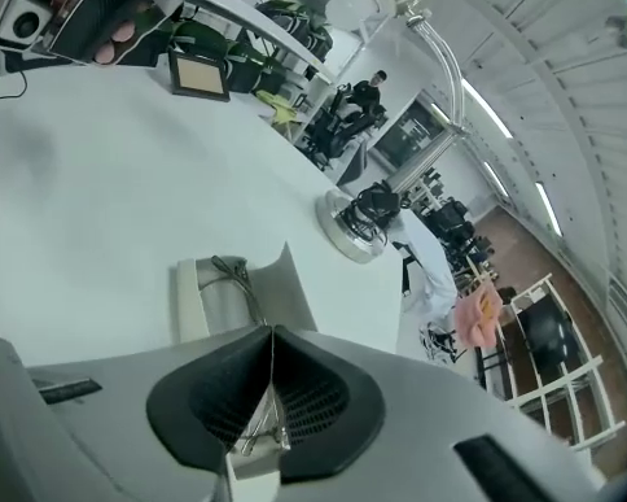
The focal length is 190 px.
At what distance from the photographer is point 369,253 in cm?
31.9

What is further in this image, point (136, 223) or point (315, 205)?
point (315, 205)

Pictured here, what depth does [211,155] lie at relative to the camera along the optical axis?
24.3cm

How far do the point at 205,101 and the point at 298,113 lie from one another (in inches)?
52.55

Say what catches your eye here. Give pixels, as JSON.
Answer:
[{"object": "glasses", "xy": [254, 428]}]

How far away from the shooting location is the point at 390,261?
0.417 meters

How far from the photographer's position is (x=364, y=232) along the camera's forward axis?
32.4 cm

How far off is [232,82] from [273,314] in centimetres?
112.5

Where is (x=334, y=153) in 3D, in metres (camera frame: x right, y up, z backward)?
(0.295, 1.192, -2.258)

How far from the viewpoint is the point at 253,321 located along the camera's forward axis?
15.4 cm

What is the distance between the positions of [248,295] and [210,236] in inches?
2.87

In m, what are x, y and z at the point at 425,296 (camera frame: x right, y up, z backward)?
(0.722, -0.297, -1.210)

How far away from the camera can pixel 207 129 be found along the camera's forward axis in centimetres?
27.0

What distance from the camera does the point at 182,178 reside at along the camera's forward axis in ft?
0.617

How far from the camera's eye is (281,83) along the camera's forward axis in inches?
42.19

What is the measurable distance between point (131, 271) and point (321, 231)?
0.846ft

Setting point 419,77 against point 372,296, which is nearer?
point 372,296

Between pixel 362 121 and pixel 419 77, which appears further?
pixel 419 77
